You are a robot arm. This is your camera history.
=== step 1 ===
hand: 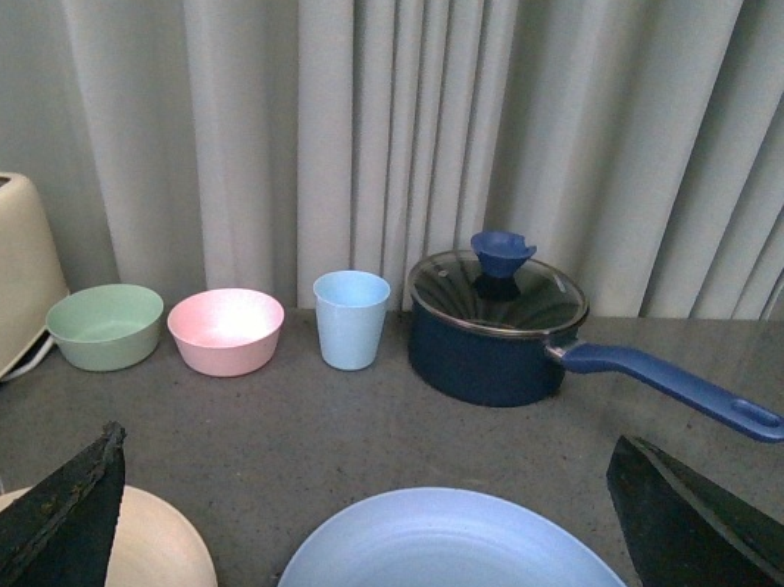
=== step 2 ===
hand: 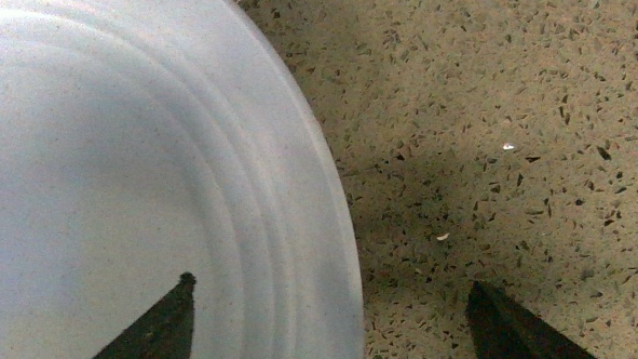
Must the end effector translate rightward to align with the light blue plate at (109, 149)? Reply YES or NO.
NO
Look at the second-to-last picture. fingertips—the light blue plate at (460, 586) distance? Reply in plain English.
Measured from the fingertips, the light blue plate at (460, 586) is 33 cm away.
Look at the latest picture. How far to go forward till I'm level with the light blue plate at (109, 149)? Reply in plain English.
Counting only the direction the gripper points, the light blue plate at (109, 149) is ahead of the jaw tips by 3 cm.
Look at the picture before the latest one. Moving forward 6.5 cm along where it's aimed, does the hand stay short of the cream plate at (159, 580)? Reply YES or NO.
YES
